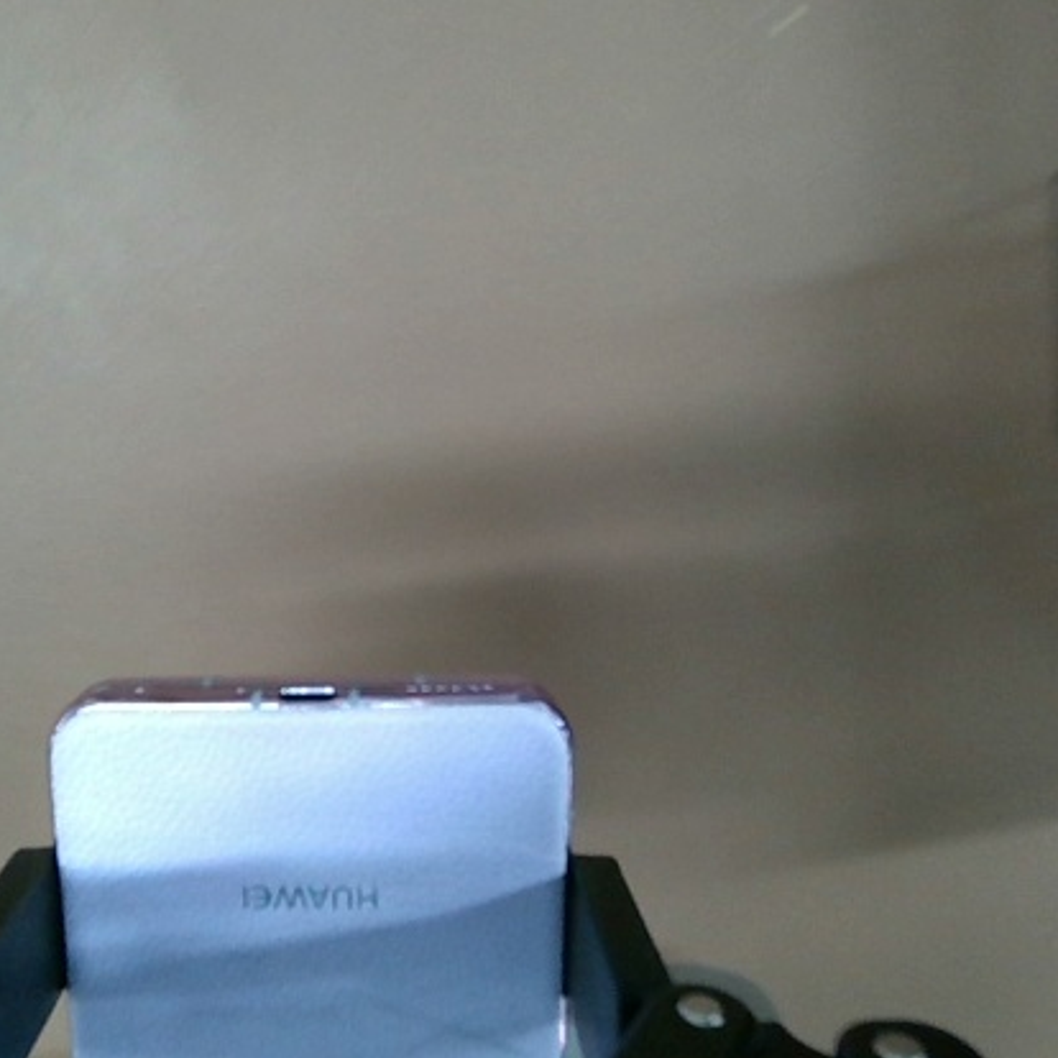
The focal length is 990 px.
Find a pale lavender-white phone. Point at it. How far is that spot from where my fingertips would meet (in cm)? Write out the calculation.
Where the fingertips would meet: at (324, 893), depth ≈ 16.4 cm
Pale lavender-white phone: at (313, 872), depth ≈ 14.8 cm
Ahead = object depth - fingertip depth = 14.8 - 16.4 = -1.6 cm
Right of the fingertips ≈ -0.1 cm
Down from the fingertips ≈ -0.9 cm
Straight-line distance = sqrt(ahead^2 + right^2 + down^2) = sqrt((-1.6)^2 + (-0.1)^2 + (-0.9)^2) = 1.8 cm
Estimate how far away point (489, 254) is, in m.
0.315
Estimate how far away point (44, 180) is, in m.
0.302
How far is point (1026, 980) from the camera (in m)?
0.380
